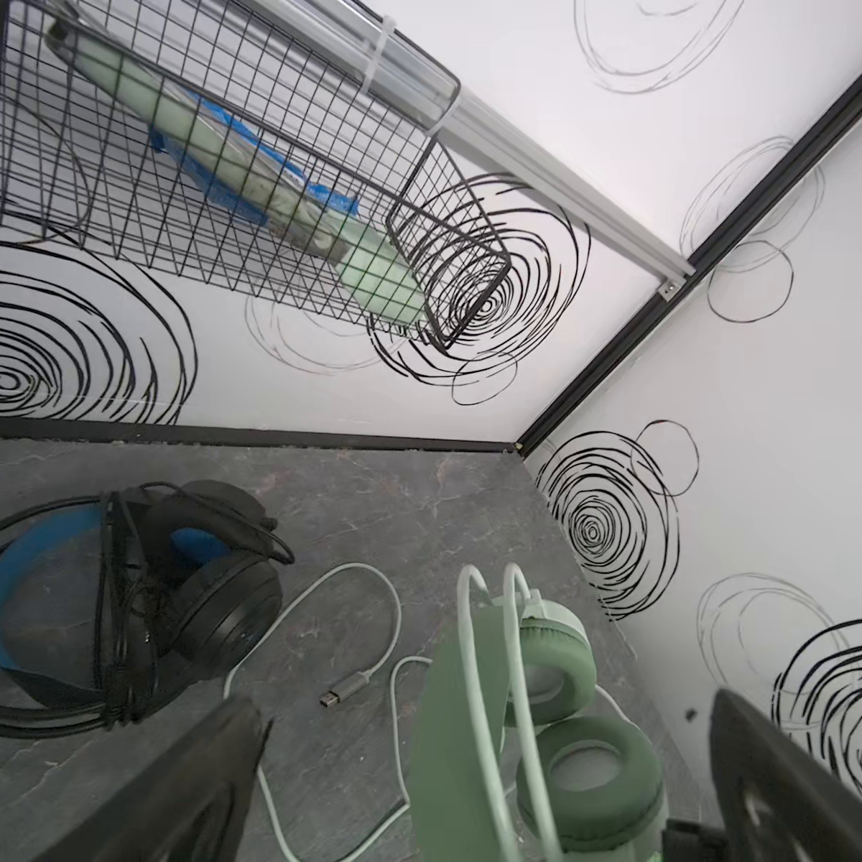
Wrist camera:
lateral correction for the black headset at pixel x=223, y=605 = 7.7 inches to the left
the black headset at pixel x=223, y=605 approach-axis distance ahead of gripper = 8.5 inches
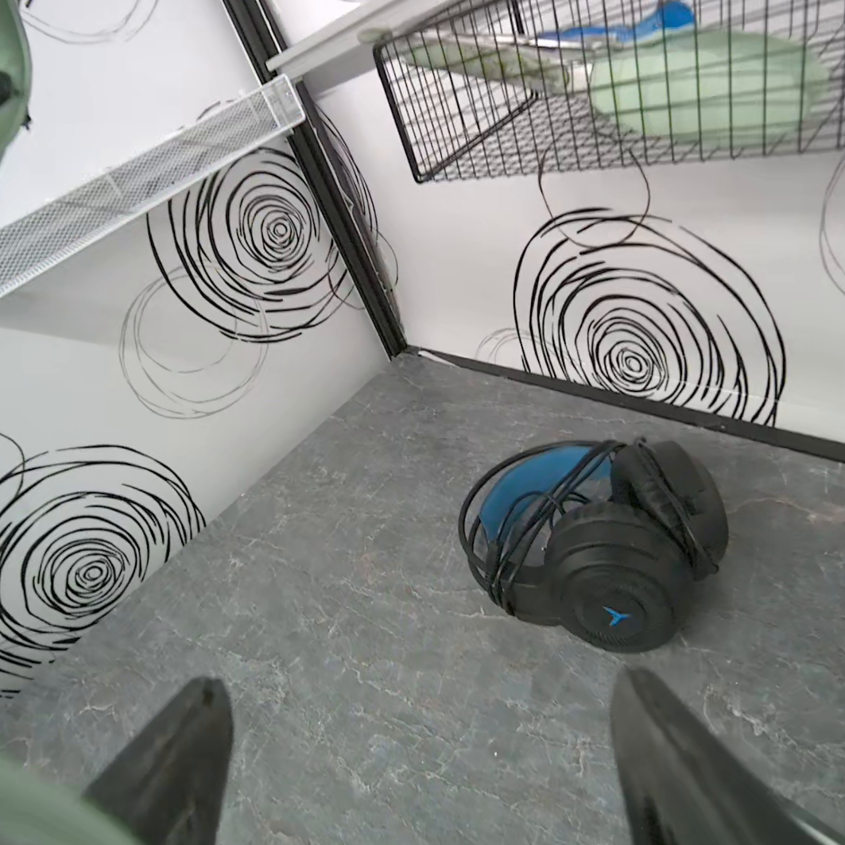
lateral correction for the black headphones = 4.8 inches to the right
the black headphones approach-axis distance ahead of gripper = 8.3 inches
